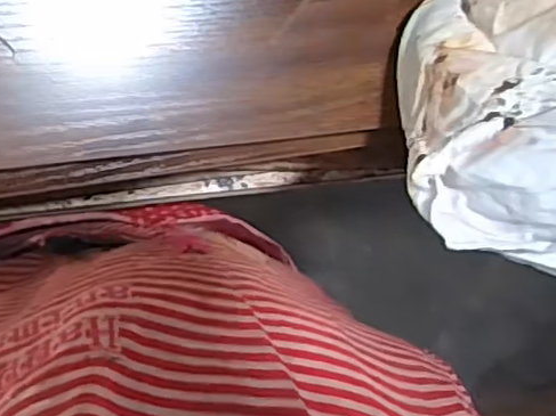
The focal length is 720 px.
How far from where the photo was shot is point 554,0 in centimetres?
30.0

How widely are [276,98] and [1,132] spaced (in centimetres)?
12.4

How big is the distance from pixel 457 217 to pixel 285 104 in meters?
0.090

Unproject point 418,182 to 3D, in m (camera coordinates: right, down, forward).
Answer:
(0.052, -0.010, 0.287)

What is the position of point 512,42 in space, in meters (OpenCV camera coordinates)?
(0.094, -0.069, 0.310)

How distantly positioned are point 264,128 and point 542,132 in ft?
0.366

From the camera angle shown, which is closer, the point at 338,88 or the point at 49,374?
the point at 49,374

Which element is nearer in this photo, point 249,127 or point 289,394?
point 289,394

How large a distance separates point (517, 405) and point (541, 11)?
1184 millimetres

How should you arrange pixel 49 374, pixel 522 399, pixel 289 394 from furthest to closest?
pixel 522 399
pixel 289 394
pixel 49 374

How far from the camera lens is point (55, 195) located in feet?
1.322

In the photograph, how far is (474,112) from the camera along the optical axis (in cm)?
27.9

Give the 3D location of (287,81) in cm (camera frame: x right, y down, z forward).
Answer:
(0.3, -5.8, 33.0)

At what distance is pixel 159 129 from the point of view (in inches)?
12.18

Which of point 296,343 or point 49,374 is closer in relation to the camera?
point 49,374

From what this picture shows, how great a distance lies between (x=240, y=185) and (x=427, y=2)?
6.48 inches

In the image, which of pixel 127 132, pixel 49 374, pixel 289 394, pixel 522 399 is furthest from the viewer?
pixel 522 399

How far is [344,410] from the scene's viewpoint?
0.791 ft

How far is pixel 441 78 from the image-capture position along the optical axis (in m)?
0.298

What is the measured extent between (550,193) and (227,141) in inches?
5.11

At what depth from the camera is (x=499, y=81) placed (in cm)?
28.4

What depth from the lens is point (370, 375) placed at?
0.256 metres

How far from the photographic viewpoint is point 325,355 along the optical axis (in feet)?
0.839
